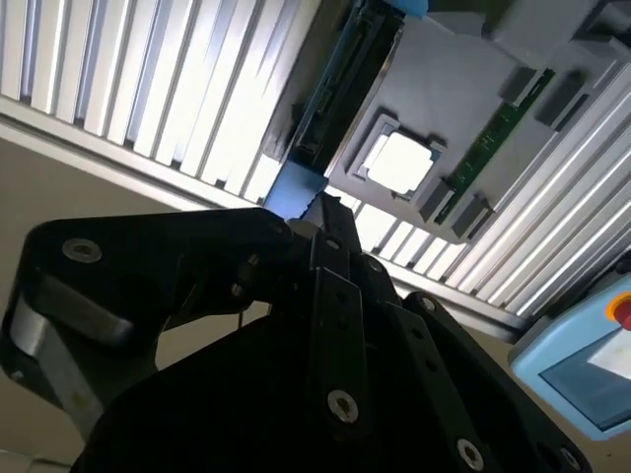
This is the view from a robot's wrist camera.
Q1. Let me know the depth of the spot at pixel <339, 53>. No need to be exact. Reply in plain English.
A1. About 15 centimetres.

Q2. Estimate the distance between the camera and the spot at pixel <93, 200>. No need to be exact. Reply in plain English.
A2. Around 36 centimetres.

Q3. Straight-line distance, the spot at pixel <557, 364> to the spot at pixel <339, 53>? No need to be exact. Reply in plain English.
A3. About 41 centimetres.

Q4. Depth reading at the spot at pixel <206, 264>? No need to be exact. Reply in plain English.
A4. Close to 10 centimetres.

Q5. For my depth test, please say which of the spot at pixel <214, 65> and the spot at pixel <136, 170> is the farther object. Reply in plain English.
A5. The farther one is the spot at pixel <136, 170>.

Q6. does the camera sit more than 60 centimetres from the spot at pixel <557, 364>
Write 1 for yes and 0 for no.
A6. 0

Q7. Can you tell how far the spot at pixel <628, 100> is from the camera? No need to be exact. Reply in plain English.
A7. Close to 30 centimetres.

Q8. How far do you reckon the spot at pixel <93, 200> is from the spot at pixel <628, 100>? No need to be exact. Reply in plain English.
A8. About 46 centimetres.

